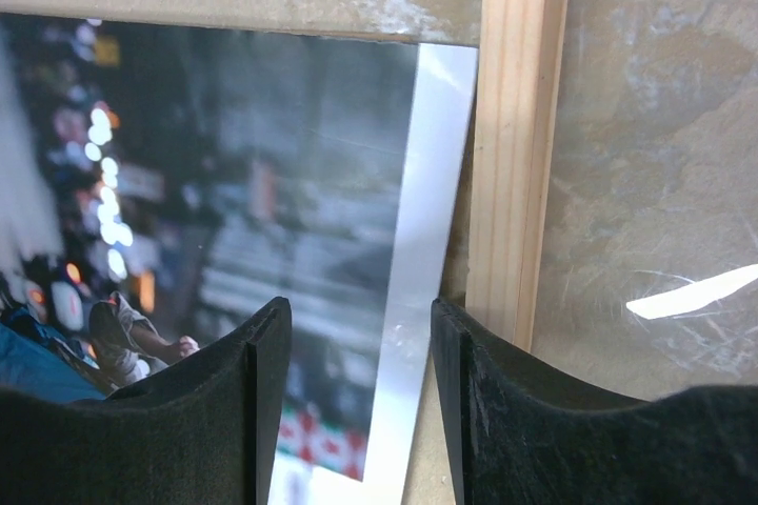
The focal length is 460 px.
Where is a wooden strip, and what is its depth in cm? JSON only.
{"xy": [523, 23], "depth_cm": 11.5}
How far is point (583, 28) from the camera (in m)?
0.120
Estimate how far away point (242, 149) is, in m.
0.163
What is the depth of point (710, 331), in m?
0.132
